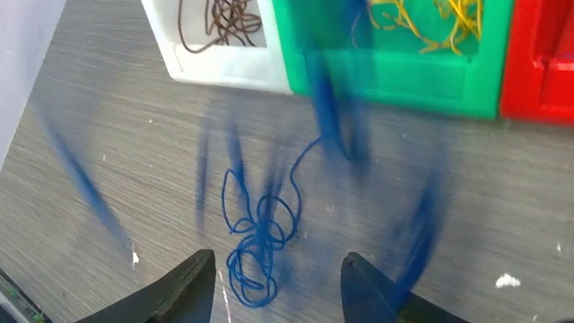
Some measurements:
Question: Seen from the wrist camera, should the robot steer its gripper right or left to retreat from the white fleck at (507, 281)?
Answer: left

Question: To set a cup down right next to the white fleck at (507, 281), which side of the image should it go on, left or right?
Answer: right

